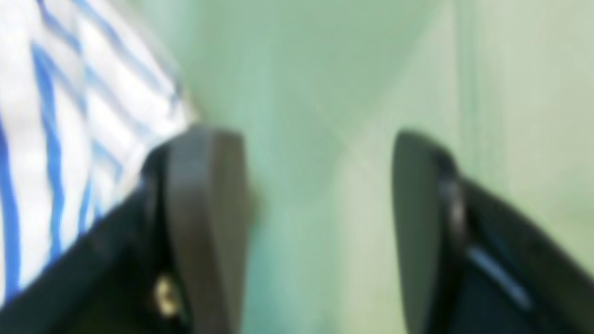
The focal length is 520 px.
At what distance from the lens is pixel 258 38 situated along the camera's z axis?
216mm

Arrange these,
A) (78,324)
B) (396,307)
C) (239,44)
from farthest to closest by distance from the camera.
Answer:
(239,44) → (396,307) → (78,324)

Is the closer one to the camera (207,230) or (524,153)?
(207,230)

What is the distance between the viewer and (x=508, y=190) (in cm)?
18.1

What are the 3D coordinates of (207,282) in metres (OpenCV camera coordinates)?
(-0.016, 0.020, 0.091)

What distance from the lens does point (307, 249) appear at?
0.181 m

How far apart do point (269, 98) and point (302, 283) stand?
73 mm

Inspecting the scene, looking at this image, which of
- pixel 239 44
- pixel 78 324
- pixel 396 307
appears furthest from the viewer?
pixel 239 44

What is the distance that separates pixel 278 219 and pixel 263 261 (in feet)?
0.052

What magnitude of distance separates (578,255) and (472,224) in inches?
4.27

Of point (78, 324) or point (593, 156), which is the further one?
point (593, 156)

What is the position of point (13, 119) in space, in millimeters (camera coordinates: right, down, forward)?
(-106, -17, 202)

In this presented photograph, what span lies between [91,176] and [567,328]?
6.83 inches

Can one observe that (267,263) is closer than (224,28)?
Yes

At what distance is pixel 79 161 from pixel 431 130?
0.131m

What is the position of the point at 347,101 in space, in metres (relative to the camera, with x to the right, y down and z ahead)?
(0.020, -0.025, 0.201)

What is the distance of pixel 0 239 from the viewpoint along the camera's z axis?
7.46 inches

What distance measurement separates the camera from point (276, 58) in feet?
0.694

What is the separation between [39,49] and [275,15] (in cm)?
9.6

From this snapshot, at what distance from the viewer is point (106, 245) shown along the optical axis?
0.081 metres

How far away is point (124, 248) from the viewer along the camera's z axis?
0.266 feet

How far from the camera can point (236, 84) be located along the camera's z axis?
0.209 m

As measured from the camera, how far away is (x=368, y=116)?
198 mm
